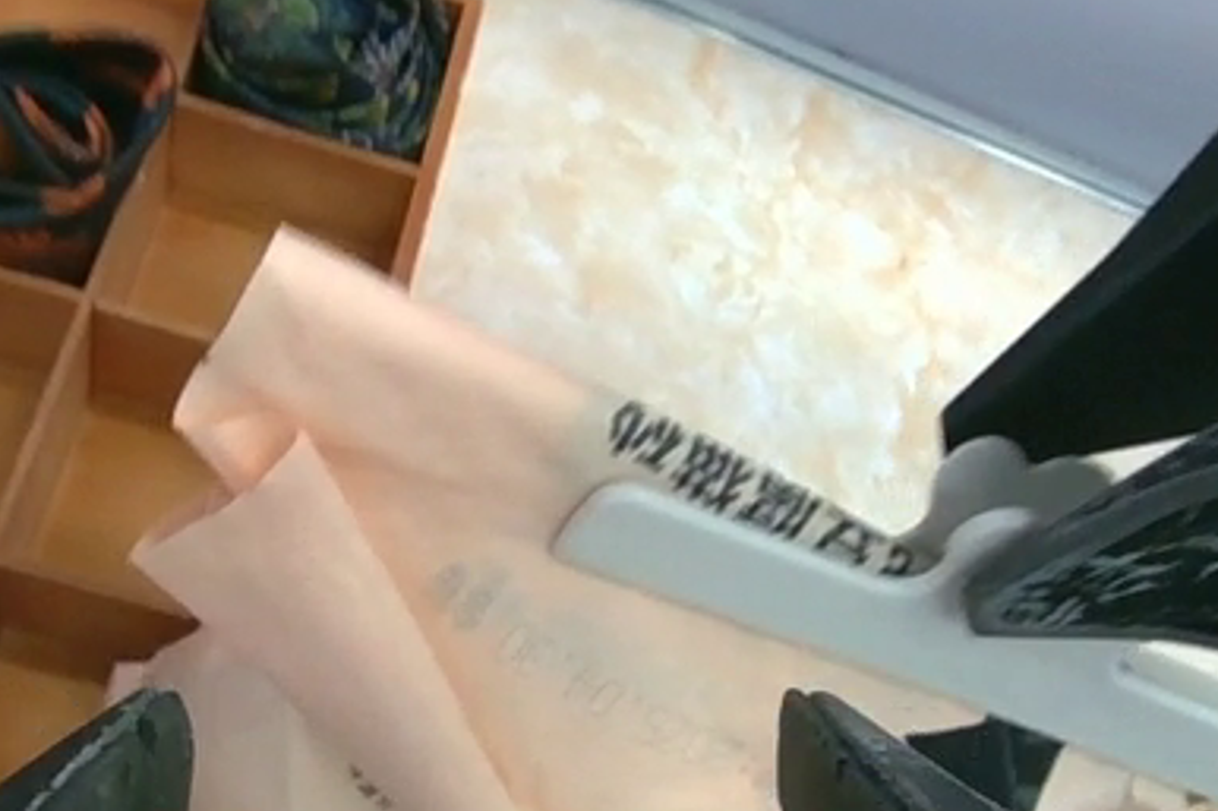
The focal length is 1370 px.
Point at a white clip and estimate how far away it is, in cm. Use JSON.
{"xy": [1102, 695], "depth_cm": 22.9}
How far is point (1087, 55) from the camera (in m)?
0.626
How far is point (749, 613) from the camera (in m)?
0.215
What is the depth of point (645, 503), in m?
0.200
